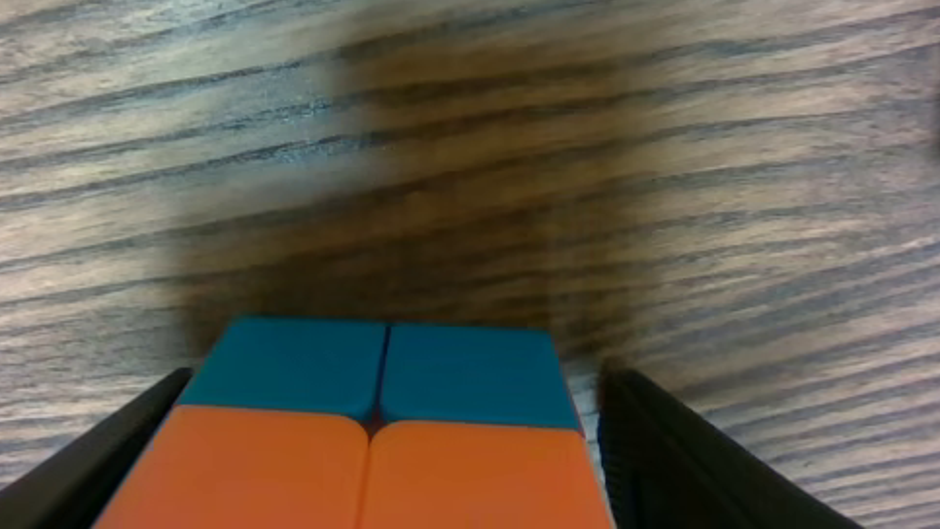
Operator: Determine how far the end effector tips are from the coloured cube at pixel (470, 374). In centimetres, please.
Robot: 1.7
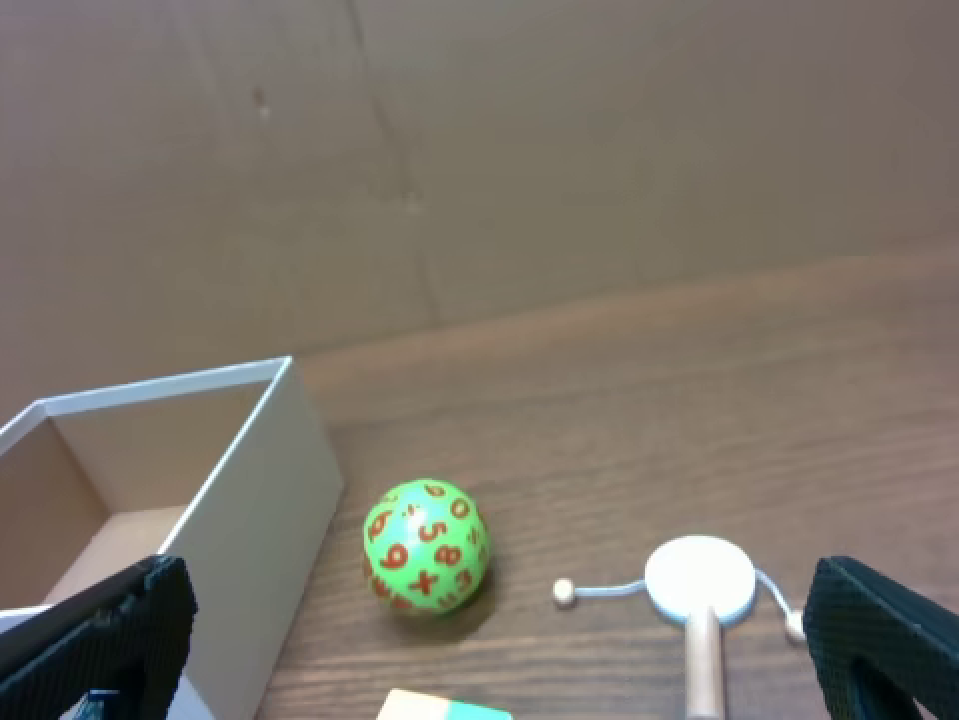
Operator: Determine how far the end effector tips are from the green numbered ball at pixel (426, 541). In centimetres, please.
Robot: 21.4
